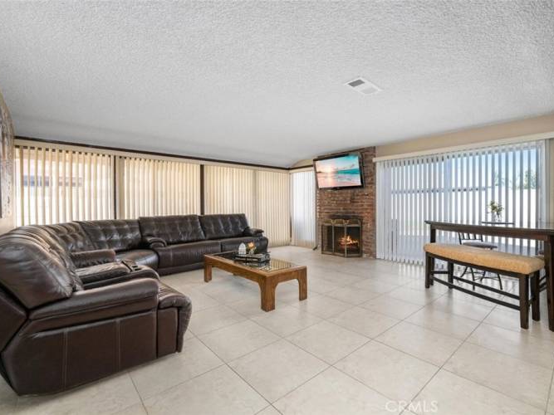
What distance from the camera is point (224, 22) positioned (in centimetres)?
196

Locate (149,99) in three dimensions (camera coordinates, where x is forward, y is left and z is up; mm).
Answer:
(3461, 1592, 1378)

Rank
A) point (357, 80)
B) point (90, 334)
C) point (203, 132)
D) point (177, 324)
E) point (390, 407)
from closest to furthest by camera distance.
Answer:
point (390, 407), point (90, 334), point (177, 324), point (357, 80), point (203, 132)

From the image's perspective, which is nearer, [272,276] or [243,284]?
[272,276]

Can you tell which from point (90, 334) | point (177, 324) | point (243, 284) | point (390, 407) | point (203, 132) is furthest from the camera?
point (203, 132)

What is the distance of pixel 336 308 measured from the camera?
3.00 metres

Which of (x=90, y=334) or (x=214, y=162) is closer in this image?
(x=90, y=334)

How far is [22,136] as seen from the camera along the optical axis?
4.83 metres

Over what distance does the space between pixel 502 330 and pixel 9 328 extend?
3.78 metres

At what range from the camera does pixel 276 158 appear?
720 centimetres

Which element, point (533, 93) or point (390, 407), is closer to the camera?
point (390, 407)

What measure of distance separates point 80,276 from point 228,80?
2.38 meters

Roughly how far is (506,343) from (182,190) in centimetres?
630

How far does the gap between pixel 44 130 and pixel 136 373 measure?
4642 millimetres

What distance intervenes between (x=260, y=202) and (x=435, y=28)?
627cm

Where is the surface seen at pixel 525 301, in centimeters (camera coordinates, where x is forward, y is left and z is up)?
(233, -242, -92)

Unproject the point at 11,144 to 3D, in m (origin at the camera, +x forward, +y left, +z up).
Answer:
(4.11, 3.81, 0.91)

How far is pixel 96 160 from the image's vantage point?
552 centimetres

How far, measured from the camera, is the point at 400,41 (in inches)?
81.0

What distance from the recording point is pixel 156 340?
209 centimetres

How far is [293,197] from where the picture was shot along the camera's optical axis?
8278mm

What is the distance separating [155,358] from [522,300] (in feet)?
11.0

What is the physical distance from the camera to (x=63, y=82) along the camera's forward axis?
3.04m
